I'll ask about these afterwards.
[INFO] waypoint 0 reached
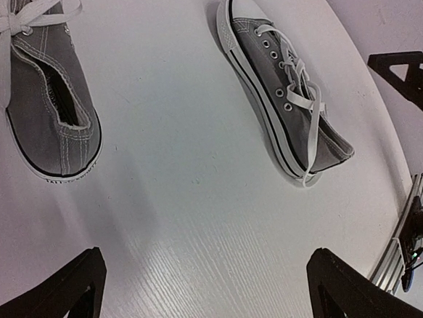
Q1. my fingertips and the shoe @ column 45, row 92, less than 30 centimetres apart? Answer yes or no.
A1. yes

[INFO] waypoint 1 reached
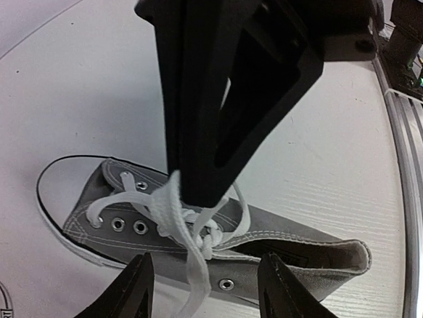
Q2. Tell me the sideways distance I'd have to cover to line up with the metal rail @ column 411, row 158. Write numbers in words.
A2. right by twenty-five centimetres

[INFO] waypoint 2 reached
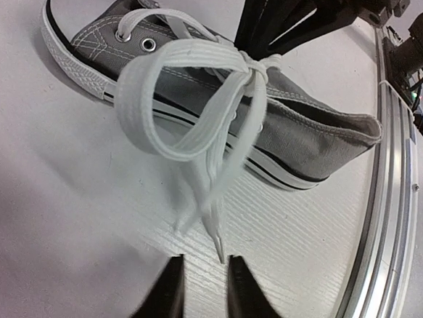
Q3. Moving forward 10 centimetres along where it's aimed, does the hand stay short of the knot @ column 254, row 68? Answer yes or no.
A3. no

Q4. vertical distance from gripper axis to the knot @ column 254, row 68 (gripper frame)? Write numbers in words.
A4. up by seven centimetres

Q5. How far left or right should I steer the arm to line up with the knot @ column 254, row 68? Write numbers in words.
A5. right by two centimetres

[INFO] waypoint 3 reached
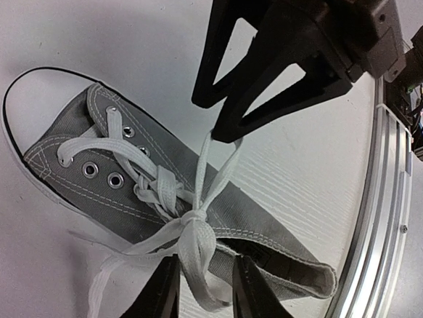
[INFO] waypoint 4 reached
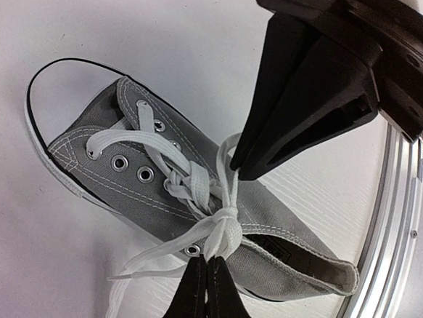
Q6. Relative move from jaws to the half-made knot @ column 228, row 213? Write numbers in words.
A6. right by one centimetre, up by one centimetre, forward by two centimetres

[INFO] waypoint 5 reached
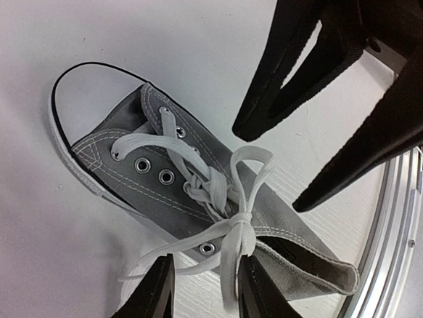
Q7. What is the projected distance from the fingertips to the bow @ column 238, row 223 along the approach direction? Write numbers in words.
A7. two centimetres

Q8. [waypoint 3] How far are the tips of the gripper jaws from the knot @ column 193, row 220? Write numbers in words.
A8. two centimetres

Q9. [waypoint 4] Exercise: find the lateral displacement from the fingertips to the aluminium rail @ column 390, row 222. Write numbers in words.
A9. right by twenty-one centimetres

